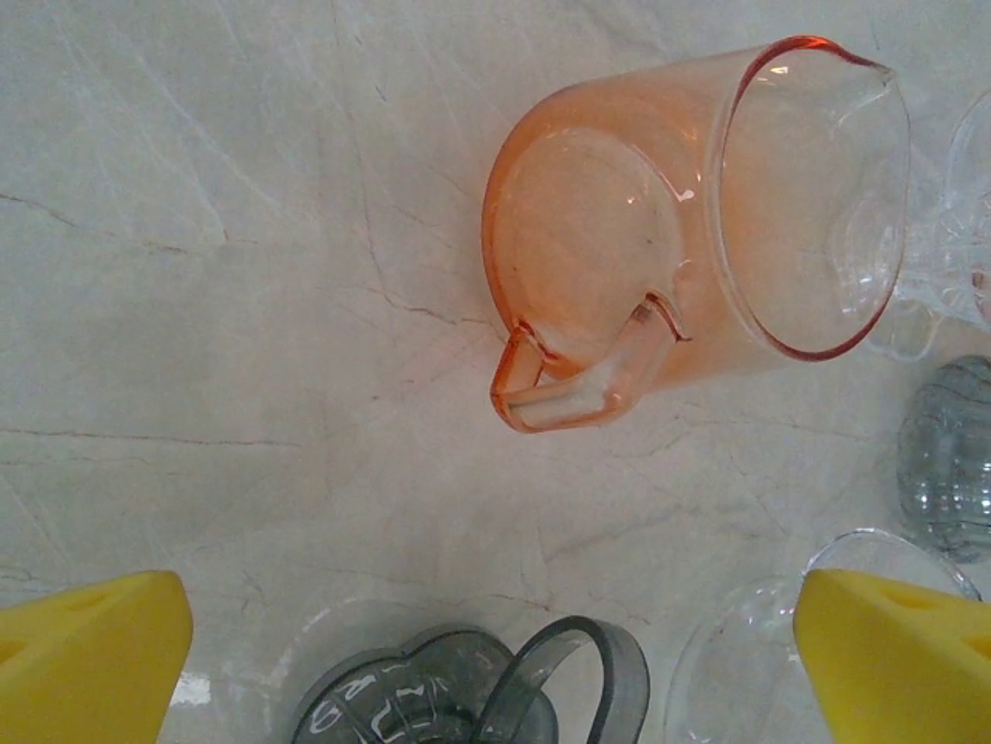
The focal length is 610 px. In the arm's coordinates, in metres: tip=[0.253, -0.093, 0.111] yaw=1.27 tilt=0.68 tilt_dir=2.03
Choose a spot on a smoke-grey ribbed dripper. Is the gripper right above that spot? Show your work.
Smoke-grey ribbed dripper: pixel (434, 698)
Going straight down, the gripper lands at: (320, 495)
Offset right in the image ≈ 0.030 m
Offset up in the image ≈ -0.062 m
Image right, in the arm's axes = (cos(yaw), sin(yaw)) = (cos(1.27), sin(1.27)) = (0.296, 0.955)
Image up, in the arm's axes = (-sin(yaw), cos(yaw)) = (-0.955, 0.296)
Move = offset right × image right + offset up × image up = 0.030 × (0.296, 0.955) + (-0.062) × (-0.955, 0.296) = (0.068, 0.010) m
Target = tip + move = (0.253, -0.093) + (0.068, 0.010) = (0.321, -0.083) m
Length of the move = √(0.068² + 0.010²) = 0.069 m
Lined up (within 0.02 m)? 0.069 ≥ 0.02, so no
